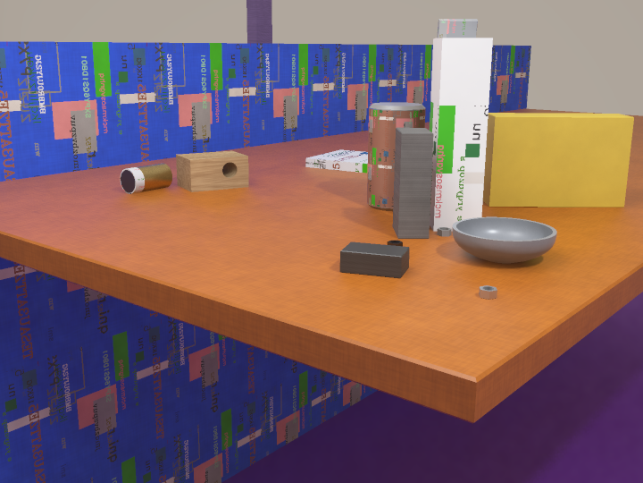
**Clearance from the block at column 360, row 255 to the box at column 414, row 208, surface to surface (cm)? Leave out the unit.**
9.7

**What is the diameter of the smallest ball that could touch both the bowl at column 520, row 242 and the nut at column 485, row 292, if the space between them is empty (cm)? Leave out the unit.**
6.4

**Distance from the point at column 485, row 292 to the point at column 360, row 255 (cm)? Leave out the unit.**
11.2

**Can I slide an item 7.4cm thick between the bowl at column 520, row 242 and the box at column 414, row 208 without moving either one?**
No.

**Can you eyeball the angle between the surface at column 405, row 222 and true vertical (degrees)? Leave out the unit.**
0

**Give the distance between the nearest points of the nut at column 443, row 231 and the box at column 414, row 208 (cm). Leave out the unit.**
1.1

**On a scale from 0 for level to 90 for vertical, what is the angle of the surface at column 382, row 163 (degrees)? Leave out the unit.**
90

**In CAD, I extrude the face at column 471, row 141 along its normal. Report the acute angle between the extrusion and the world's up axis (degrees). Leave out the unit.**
90

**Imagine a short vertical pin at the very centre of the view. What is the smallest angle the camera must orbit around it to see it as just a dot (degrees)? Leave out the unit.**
75

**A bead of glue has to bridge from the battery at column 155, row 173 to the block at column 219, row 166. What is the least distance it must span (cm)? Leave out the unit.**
1.4

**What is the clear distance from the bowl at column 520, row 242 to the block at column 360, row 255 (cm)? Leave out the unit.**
5.0

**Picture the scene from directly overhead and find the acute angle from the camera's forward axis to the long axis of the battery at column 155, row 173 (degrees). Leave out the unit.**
38

